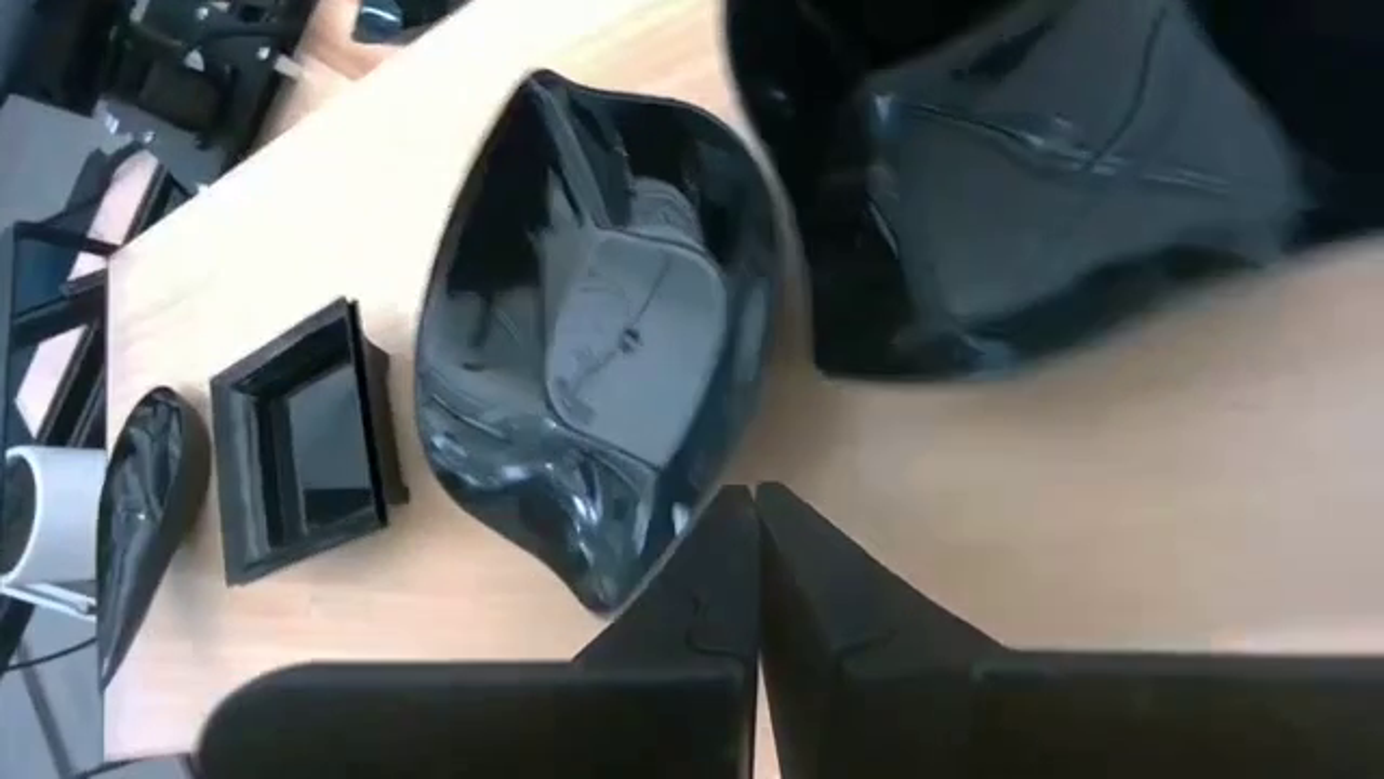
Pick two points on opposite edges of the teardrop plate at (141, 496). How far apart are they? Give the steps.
Real size ≈ 7.5 cm
Edge pixels: (97, 630), (187, 403)
Size in pixels = √((187 - 97)² + (630 - 403)²) = 244 px
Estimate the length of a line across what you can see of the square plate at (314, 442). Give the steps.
Real size ≈ 6.2 cm
Edge pixels: (288, 331), (314, 553)
Size in pixels = √((314 - 288)² + (553 - 331)²) = 224 px
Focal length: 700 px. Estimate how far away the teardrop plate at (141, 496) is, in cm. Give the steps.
Distance = focal length × real size / size in pixels = 700 × 7.5 / 244 = 21.5 cm
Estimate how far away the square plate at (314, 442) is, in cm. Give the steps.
Distance = focal length × real size / size in pixels = 700 × 6.2 / 224 = 19.4 cm
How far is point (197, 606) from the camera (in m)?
0.227
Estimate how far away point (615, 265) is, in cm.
13.9
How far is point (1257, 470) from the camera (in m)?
0.106
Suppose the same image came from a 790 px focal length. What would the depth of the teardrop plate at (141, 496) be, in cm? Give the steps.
Distance = focal length × real size / size in pixels = 790 × 7.5 / 244 = 24.3 cm
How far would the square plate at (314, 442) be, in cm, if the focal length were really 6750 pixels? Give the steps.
Distance = focal length × real size / size in pixels = 6750 × 6.2 / 224 = 186.8 cm
